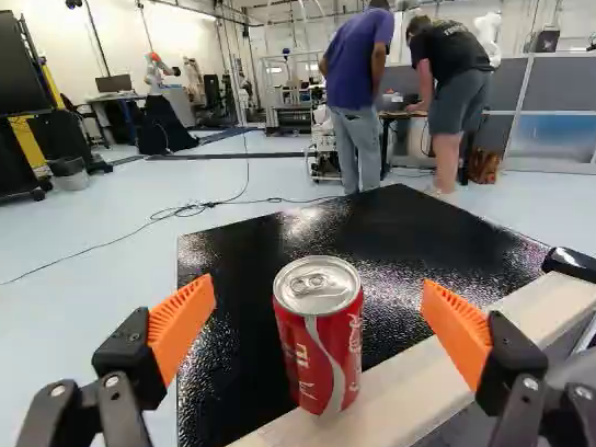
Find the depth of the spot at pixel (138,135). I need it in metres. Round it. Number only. 5.18
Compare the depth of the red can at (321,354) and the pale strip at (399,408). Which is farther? pale strip
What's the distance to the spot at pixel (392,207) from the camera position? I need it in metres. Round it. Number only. 0.49
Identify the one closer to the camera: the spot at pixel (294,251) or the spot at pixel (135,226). spot at pixel (294,251)
